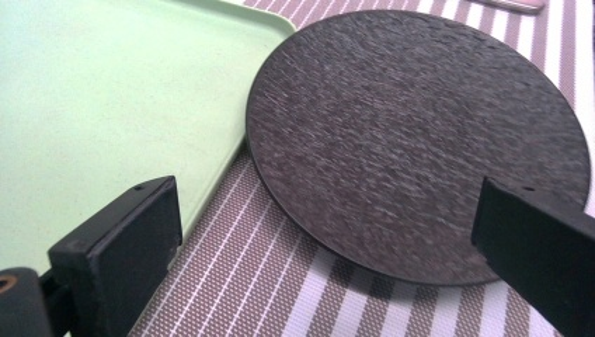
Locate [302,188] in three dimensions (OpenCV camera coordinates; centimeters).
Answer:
(0.3, 1.2, 17.2)

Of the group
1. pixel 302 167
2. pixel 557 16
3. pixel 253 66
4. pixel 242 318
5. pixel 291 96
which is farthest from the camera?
pixel 557 16

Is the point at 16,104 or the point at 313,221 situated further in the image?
the point at 16,104

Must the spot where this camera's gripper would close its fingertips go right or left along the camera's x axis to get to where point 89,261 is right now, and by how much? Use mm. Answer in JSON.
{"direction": "left", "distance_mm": 47}

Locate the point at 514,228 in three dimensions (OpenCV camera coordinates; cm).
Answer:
(5.5, 1.5, 7.7)

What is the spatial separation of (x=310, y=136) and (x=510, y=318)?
146 millimetres

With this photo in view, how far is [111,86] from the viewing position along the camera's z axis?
22.9 cm

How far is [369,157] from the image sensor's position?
19.1 centimetres

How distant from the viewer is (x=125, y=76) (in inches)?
9.21

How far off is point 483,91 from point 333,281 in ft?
0.549

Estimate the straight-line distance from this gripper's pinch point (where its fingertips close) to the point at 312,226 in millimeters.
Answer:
52

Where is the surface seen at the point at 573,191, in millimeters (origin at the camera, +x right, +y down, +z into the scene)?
(156, 13, 171)

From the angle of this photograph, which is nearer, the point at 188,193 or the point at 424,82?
the point at 188,193

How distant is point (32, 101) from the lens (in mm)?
221

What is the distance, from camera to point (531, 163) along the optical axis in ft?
0.607

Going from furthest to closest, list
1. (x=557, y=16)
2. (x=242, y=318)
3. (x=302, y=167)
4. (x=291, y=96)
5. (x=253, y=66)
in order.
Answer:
(x=557, y=16) → (x=253, y=66) → (x=291, y=96) → (x=302, y=167) → (x=242, y=318)

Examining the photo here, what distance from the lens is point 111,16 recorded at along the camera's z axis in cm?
26.7

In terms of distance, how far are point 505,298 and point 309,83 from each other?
0.567ft

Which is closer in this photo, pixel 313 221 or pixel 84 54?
pixel 313 221

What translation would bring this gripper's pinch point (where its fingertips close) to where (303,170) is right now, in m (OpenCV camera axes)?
(-0.005, -0.005, 0.066)

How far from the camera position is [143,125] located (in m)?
0.212

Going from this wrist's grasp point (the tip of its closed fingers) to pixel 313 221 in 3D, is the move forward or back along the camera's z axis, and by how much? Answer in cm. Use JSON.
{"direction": "forward", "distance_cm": 4.9}

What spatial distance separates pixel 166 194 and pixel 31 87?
0.756ft

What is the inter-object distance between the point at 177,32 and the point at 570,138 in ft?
0.972

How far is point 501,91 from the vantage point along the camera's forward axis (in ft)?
0.692

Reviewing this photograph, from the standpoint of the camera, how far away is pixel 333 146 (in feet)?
0.627

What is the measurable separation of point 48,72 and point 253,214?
20.2 cm
